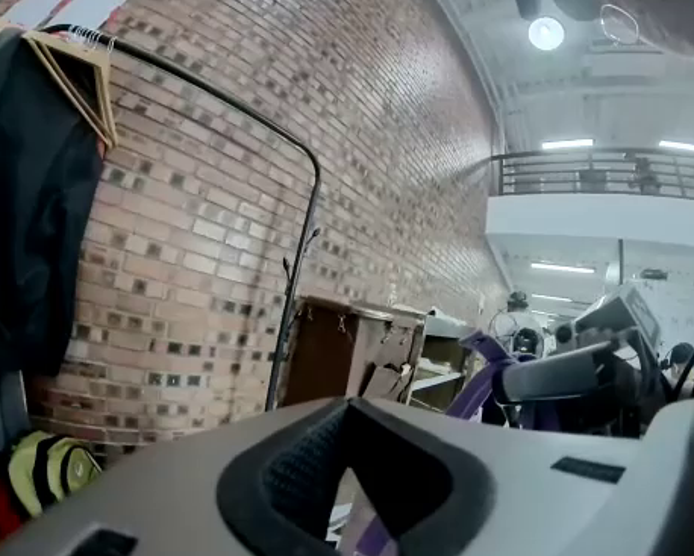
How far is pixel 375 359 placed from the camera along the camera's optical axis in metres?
0.78

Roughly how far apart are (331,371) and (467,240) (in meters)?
2.57

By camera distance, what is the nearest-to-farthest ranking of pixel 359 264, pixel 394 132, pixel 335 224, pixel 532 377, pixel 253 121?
pixel 532 377 < pixel 253 121 < pixel 335 224 < pixel 359 264 < pixel 394 132

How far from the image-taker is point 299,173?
0.98 metres

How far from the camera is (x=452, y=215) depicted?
2.26 metres

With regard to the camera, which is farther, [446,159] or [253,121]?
[446,159]

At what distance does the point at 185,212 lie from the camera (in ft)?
2.24

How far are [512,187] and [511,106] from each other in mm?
2267

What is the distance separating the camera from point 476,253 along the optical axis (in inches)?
118.00

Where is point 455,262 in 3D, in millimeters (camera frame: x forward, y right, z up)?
(2410, 1209, 173)

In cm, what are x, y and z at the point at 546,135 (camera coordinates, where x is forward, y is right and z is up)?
(380.3, 461.0, 336.1)

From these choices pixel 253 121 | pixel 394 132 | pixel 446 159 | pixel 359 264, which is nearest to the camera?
pixel 253 121

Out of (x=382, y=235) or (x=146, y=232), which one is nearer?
(x=146, y=232)

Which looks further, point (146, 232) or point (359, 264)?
point (359, 264)

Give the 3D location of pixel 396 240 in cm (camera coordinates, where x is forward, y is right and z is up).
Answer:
(155.2, 34.0, 26.4)

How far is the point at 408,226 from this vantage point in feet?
5.40

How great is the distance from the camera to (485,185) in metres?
3.24

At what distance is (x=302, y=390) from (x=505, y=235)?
3.71 meters

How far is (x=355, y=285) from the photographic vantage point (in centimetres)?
130.1

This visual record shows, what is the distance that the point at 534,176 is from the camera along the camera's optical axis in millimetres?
3207

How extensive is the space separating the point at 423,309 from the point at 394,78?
6.314ft

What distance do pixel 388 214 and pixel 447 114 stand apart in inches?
68.82

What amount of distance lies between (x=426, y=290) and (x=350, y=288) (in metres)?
0.96
